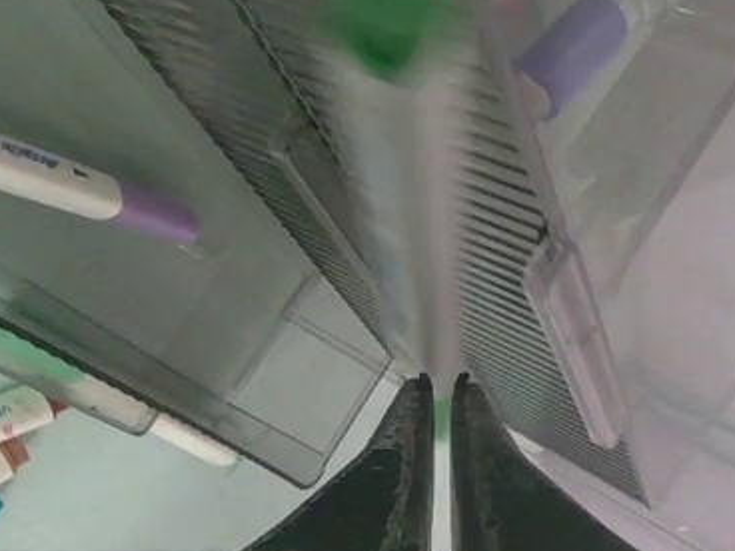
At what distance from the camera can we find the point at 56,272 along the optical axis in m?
0.26

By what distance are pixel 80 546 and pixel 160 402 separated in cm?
6.2

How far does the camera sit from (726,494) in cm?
60.1

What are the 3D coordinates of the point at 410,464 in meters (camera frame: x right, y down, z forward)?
(0.005, 0.022, 0.101)

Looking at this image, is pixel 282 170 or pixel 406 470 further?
pixel 282 170

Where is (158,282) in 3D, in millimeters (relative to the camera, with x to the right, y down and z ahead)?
(-66, 2, 284)

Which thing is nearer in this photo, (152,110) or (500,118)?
(500,118)

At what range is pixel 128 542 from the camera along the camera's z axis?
1.061 ft

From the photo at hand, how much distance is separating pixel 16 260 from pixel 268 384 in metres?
0.11

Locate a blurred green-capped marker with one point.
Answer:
(394, 112)

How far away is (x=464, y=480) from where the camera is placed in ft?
0.32

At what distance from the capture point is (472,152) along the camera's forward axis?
0.386ft

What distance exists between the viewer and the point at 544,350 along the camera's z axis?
0.501 feet

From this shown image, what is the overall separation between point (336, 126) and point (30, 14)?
0.362 ft

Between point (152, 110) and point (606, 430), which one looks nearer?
point (606, 430)

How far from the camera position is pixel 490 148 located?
0.11 meters

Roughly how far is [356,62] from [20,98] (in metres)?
0.13

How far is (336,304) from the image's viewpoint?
1.081 ft
